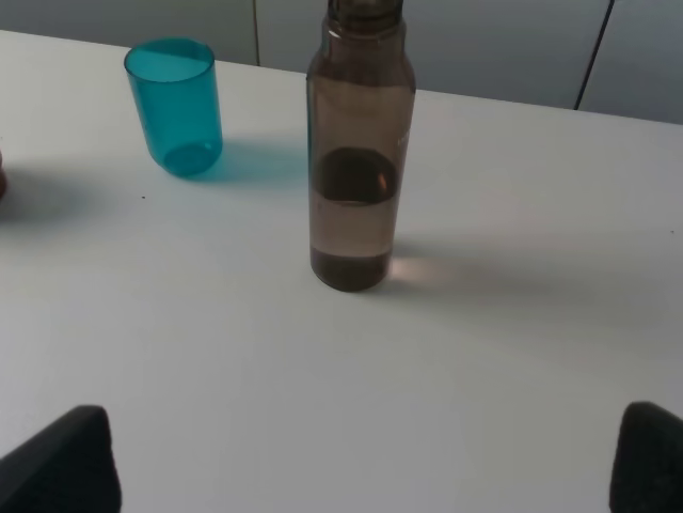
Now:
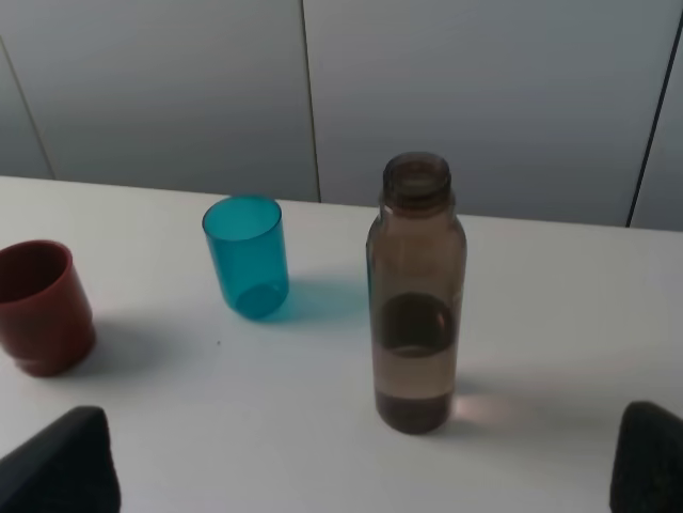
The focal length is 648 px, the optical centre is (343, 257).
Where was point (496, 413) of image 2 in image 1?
[432, 276]
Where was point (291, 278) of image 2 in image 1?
[226, 138]
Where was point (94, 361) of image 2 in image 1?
[4, 209]
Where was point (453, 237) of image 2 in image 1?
[400, 72]
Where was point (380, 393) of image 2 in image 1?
[316, 252]
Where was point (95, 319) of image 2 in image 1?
[6, 165]
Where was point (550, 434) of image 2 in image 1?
[482, 296]
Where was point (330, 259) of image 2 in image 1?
[268, 121]
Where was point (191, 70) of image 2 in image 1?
out of view
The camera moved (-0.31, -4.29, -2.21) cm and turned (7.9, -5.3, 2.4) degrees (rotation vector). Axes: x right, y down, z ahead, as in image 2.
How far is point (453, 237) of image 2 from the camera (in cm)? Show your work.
Match in image 1: (400, 72)
Lens distortion: small
With the camera's turn undone = (400, 72) rotated by (-7.9, 5.3, -2.4) degrees = (453, 161)
Disparity in y = 161 - 237 = -76 px
Pixels from centre = 161 - 257 = -96 px
Depth = (focal length × move down - pixels from centre × move ahead) / disparity = (648 × (-4.29) - (-96) × (-2.21)) / (-76) = (-2779.92 - 212.16) / (-76) = -2992.08 / (-76) = 39.4 cm
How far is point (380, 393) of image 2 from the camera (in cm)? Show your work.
Match in image 1: (316, 252)
Lens distortion: small
With the camera's turn undone = (316, 252) rotated by (-7.9, 5.3, -2.4) degrees = (378, 342)
Disparity in y = 342 - 393 = -51 px
Pixels from centre = 342 - 257 = 85 px
Depth = (focal length × move down - pixels from centre × move ahead) / disparity = (648 × (-4.29) - 85 × (-2.21)) / (-51) = (-2779.92 - (-187.85)) / (-51) = -2592.07 / (-51) = 50.8 cm
